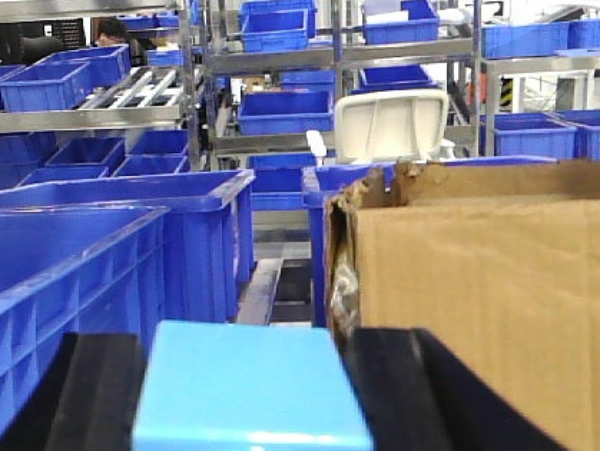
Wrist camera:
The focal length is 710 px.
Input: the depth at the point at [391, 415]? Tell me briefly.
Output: About 9 cm from the camera.
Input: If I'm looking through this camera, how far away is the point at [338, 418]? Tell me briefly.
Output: About 9 cm.
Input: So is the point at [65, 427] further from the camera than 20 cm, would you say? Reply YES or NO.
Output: NO
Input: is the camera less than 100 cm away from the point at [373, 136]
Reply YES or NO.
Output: NO
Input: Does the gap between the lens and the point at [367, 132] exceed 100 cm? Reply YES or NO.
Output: YES
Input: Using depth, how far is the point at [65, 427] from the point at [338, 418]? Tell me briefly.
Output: 3 cm
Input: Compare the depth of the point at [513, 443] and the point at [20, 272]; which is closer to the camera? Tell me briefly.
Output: That's the point at [513, 443].
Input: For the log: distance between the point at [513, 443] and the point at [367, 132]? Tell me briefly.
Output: Roughly 232 cm in a straight line.
